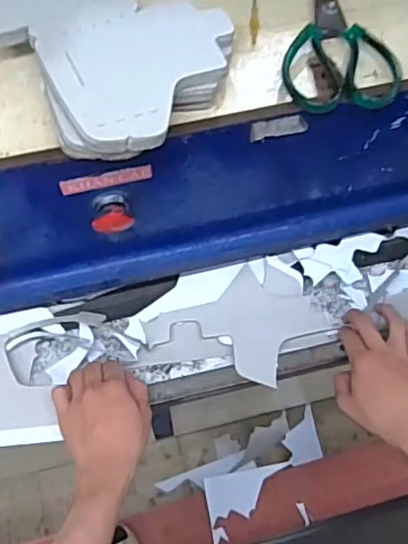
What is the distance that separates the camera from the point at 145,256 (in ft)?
2.107

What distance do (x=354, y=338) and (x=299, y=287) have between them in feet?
0.315

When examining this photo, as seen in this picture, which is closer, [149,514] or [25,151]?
[25,151]

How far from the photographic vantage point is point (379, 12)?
1.812ft

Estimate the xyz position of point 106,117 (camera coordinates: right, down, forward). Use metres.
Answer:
(-0.074, -0.117, 0.436)

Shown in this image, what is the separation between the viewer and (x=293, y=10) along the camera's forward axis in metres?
0.553

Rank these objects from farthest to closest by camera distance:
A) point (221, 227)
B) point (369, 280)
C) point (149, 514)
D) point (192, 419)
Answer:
point (192, 419) > point (149, 514) > point (369, 280) > point (221, 227)

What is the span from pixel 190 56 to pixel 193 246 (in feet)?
0.761

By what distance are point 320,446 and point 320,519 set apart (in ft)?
0.776

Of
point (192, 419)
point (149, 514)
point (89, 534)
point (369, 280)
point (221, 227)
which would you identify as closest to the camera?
point (89, 534)

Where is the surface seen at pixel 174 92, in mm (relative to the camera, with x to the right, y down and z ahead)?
(-24, -142, 456)

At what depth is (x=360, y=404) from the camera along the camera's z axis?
23.38 inches

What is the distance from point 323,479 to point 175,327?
0.951 meters

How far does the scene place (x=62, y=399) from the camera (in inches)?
23.46

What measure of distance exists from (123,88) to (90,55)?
4.8cm

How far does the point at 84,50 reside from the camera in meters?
0.472

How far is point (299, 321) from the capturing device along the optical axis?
0.681m

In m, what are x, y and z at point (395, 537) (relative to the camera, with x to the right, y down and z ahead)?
(0.470, 0.655, 1.411)

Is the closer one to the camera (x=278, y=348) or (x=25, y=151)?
(x=25, y=151)

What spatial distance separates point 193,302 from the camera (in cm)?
68.6

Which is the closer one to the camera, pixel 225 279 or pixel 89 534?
pixel 89 534

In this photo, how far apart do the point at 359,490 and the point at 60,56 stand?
1296 millimetres

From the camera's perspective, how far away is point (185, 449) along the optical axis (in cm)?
159.4
